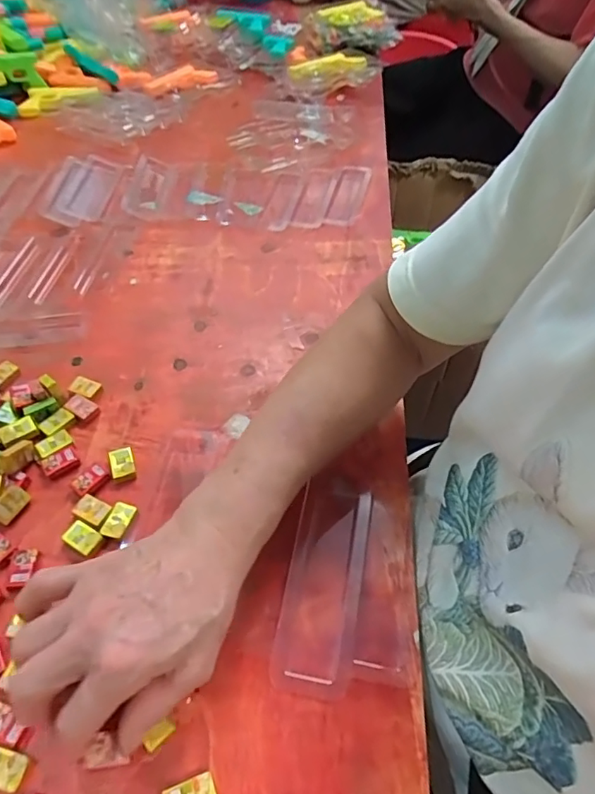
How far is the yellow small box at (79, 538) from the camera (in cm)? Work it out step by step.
Edges: (68, 528), (97, 549)
Physical span ≈ 2.5 cm
Span in the image = √((97 − 68)² + (549 − 528)²) = 36 px
Focal length ≈ 530 px
Distance = focal length × physical span / span in the image = 530 × 2.5 / 36 = 36.8 cm
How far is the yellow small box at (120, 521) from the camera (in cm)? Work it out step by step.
Edges: (128, 503), (108, 538)
Physical span ≈ 2.8 cm
Span in the image = √((128 − 108)² + (538 − 503)²) = 40 px
Distance = focal length × physical span / span in the image = 530 × 2.8 / 40 = 37.1 cm
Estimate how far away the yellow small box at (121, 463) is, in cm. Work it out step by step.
Edges: (118, 448), (125, 478)
Physical span ≈ 2.3 cm
Span in the image = √((125 − 118)² + (478 − 448)²) = 31 px
Distance = focal length × physical span / span in the image = 530 × 2.3 / 31 = 39.3 cm
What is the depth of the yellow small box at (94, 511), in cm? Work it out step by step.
Edges: (76, 502), (106, 518)
Physical span ≈ 2.4 cm
Span in the image = √((106 − 76)² + (518 − 502)²) = 34 px
Distance = focal length × physical span / span in the image = 530 × 2.4 / 34 = 37.4 cm
